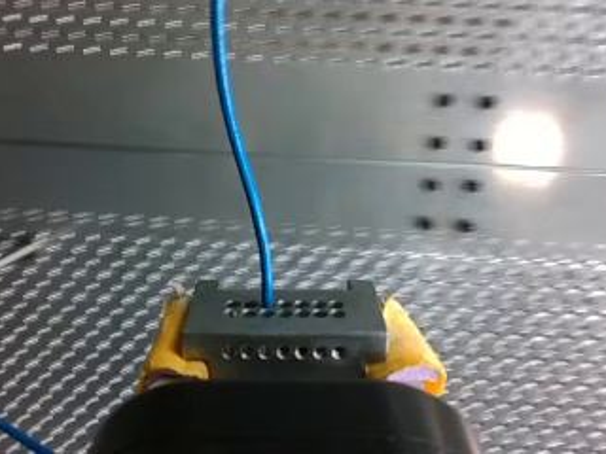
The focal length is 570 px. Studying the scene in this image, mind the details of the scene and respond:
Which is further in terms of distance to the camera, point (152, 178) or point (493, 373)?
point (493, 373)

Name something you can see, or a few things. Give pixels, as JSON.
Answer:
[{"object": "grey connector block", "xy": [285, 331]}, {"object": "blue cable", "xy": [241, 154]}]

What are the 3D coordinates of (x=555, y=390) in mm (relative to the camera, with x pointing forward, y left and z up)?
(467, -203, -132)

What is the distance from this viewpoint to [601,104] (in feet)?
1.370

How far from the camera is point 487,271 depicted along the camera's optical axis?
17.55 inches

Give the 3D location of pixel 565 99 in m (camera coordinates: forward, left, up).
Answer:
(0.417, -0.185, 0.090)

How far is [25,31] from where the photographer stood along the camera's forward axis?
410 mm

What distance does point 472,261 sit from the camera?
17.48 inches

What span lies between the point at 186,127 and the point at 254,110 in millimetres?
53

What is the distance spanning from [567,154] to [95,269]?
36.7cm

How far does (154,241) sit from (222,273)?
59 millimetres

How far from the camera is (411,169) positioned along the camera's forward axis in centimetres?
42.9

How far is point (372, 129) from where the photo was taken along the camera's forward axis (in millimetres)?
422

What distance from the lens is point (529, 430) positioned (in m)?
0.475

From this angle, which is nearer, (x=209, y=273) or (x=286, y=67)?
(x=286, y=67)

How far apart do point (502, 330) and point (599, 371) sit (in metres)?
0.086

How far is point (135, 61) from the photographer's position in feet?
1.357
